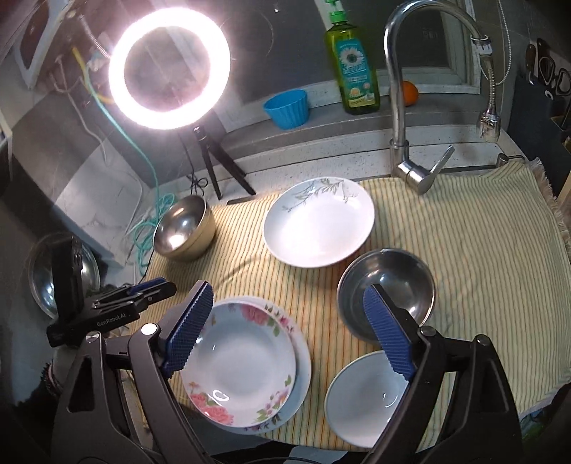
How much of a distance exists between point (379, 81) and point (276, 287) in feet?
1.763

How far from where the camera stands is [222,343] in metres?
0.285

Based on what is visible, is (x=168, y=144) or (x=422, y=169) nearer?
(x=422, y=169)

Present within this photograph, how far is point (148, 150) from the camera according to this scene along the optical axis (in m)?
0.575

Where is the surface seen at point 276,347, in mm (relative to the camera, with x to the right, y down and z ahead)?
(-12, 150, 243)

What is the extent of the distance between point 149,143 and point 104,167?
194 millimetres

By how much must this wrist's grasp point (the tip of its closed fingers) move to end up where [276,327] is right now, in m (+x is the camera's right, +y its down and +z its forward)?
(-0.013, 0.087, 0.119)

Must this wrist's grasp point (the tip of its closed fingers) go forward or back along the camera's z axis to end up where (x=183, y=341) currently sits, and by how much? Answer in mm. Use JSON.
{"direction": "back", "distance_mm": 54}

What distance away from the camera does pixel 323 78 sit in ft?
1.589

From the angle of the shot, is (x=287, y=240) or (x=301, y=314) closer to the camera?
(x=301, y=314)

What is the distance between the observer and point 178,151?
0.572 m

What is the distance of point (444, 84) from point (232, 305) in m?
0.710

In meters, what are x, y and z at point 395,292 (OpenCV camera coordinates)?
(0.133, 0.081, 0.238)

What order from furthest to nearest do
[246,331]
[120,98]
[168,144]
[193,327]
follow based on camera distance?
[168,144]
[120,98]
[246,331]
[193,327]

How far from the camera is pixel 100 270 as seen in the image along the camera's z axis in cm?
60.4

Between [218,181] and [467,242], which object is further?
[218,181]

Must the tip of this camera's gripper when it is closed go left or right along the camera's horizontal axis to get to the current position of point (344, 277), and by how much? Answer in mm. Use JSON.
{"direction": "right", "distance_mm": 65}

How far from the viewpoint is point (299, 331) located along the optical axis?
24.9cm

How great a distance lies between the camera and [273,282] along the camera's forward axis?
1.084ft

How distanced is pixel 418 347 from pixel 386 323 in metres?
0.022

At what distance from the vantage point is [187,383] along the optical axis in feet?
0.789

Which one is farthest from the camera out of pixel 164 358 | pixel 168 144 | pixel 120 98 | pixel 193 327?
pixel 168 144

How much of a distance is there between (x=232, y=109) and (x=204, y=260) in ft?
1.453

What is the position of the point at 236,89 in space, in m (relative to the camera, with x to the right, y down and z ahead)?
(-0.141, -0.386, 0.528)

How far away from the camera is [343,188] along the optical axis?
0.375m

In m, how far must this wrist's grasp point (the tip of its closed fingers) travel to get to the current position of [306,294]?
0.183

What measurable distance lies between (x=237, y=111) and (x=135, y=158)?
38.7cm
